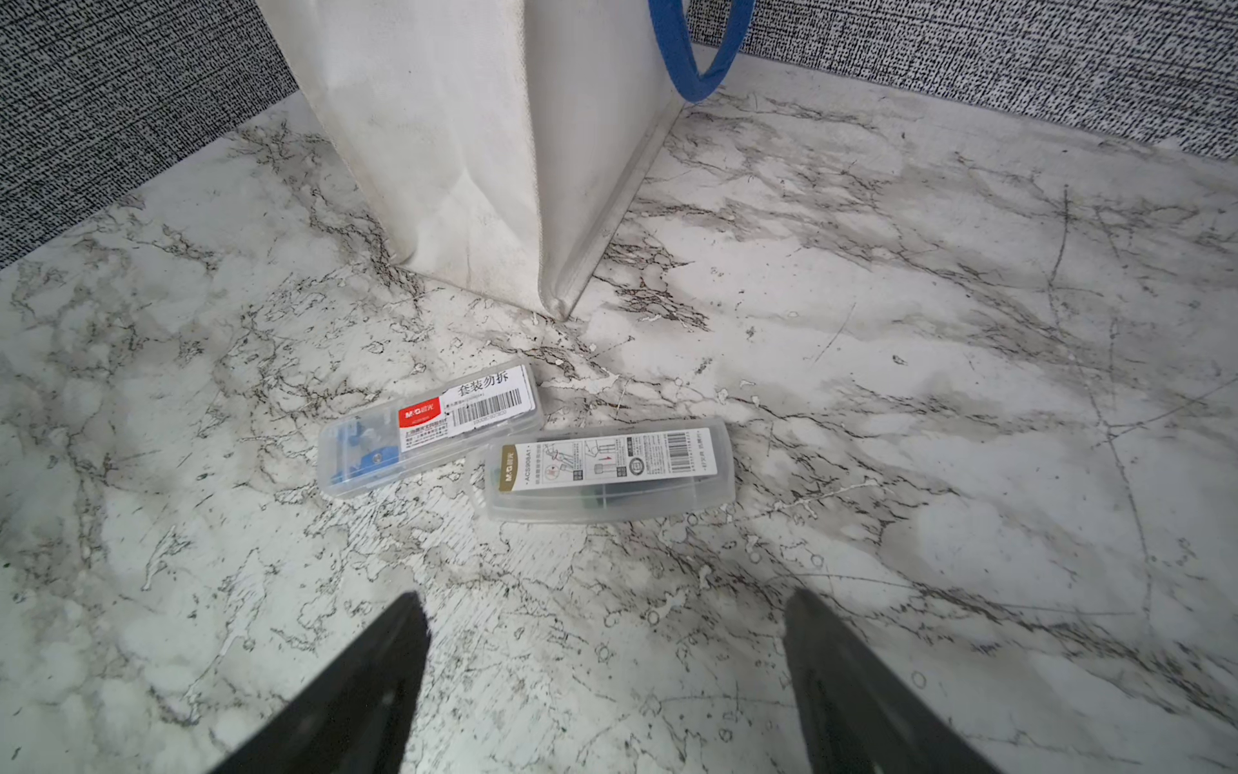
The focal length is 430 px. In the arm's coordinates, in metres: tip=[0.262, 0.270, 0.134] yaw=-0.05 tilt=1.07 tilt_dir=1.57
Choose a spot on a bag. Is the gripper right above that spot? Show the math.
Bag: pixel (496, 114)
Where the gripper would land: (628, 662)
Error right in the image ≈ -0.055 m
Error up in the image ≈ 0.206 m
Image right, in the arm's axes = (cos(yaw), sin(yaw)) = (cos(-0.05), sin(-0.05)) = (0.999, -0.050)
Image up, in the arm's axes = (-sin(yaw), cos(yaw)) = (0.050, 0.999)
Move = error right × image right + error up × image up = -0.055 × (0.999, -0.050) + 0.206 × (0.050, 0.999) = (-0.045, 0.209) m
Target = tip + move = (0.262, 0.270) + (-0.045, 0.209) = (0.217, 0.479) m
Length of the move = √((-0.045)² + 0.209²) = 0.214 m
Lined up (within 0.02 m)? 0.214 ≥ 0.02, so no
